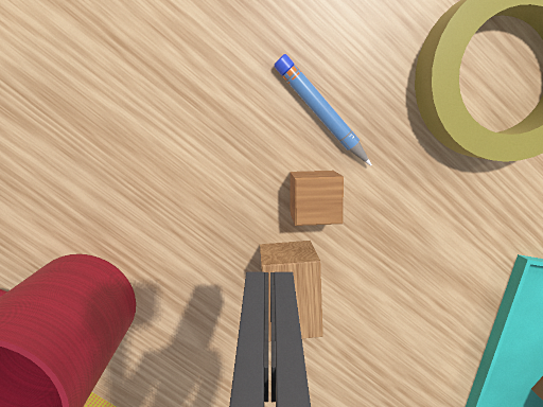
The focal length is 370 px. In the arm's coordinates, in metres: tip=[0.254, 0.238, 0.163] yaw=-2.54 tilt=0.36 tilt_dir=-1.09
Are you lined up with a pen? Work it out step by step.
Pen: pixel (319, 106)
Going straight down, the gripper lands at: (260, 210)
Error right in the picture ≈ 0.038 m
Error up in the picture ≈ 0.071 m
Picture right, in the arm's axes = (cos(yaw), sin(yaw)) = (cos(-2.54), sin(-2.54)) = (-0.824, -0.566)
Picture up, in the arm's axes = (-sin(yaw), cos(yaw)) = (0.566, -0.824)
Move = error right × picture right + error up × picture up = 0.038 × (-0.824, -0.566) + 0.071 × (0.566, -0.824) = (0.009, -0.080) m
New position = tip + move = (0.254, 0.238) + (0.009, -0.080) = (0.263, 0.158) m
Length of the move = √(0.009² + (-0.080)²) = 0.081 m
Lined up (within 0.02 m)? 0.081 ≥ 0.02, so no
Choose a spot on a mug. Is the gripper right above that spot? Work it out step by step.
Mug: pixel (62, 331)
Going straight down, the gripper lands at: (260, 210)
Error right in the picture ≈ -0.103 m
Error up in the picture ≈ -0.041 m
Picture right, in the arm's axes = (cos(yaw), sin(yaw)) = (cos(-2.54), sin(-2.54)) = (-0.824, -0.566)
Picture up, in the arm's axes = (-sin(yaw), cos(yaw)) = (0.566, -0.824)
Move = error right × picture right + error up × picture up = -0.103 × (-0.824, -0.566) + (-0.041) × (0.566, -0.824) = (0.062, 0.092) m
New position = tip + move = (0.254, 0.238) + (0.062, 0.092) = (0.316, 0.330) m
Length of the move = √(0.062² + 0.092²) = 0.111 m
Lined up (within 0.02 m)? 0.111 ≥ 0.02, so no
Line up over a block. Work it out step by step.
Block: pixel (304, 280)
Going straight down, the gripper lands at: (260, 210)
Error right in the picture ≈ 0.027 m
Error up in the picture ≈ -0.035 m
Picture right, in the arm's axes = (cos(yaw), sin(yaw)) = (cos(-2.54), sin(-2.54)) = (-0.824, -0.566)
Picture up, in the arm's axes = (-sin(yaw), cos(yaw)) = (0.566, -0.824)
Move = error right × picture right + error up × picture up = 0.027 × (-0.824, -0.566) + (-0.035) × (0.566, -0.824) = (-0.042, 0.014) m
New position = tip + move = (0.254, 0.238) + (-0.042, 0.014) = (0.212, 0.252) m
Length of the move = √((-0.042)² + 0.014²) = 0.044 m
Lined up before the move (within 0.02 m)? 0.044 ≥ 0.02, so no
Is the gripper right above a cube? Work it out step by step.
Cube: pixel (316, 197)
Going straight down, the gripper lands at: (260, 210)
Error right in the picture ≈ 0.035 m
Error up in the picture ≈ 0.015 m
Picture right, in the arm's axes = (cos(yaw), sin(yaw)) = (cos(-2.54), sin(-2.54)) = (-0.824, -0.566)
Picture up, in the arm's axes = (-sin(yaw), cos(yaw)) = (0.566, -0.824)
Move = error right × picture right + error up × picture up = 0.035 × (-0.824, -0.566) + 0.015 × (0.566, -0.824) = (-0.020, -0.032) m
New position = tip + move = (0.254, 0.238) + (-0.020, -0.032) = (0.234, 0.206) m
Length of the move = √((-0.020)² + (-0.032)²) = 0.038 m
Lined up (within 0.02 m)? 0.038 ≥ 0.02, so no
